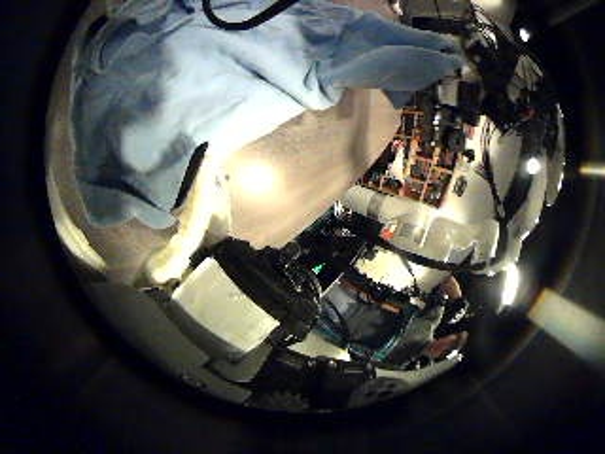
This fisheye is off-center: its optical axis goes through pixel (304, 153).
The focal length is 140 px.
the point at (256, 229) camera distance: 174mm
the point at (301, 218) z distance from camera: 242mm
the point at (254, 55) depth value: 108mm
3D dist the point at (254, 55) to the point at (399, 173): 1854mm
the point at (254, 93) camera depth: 126mm
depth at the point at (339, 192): 324mm
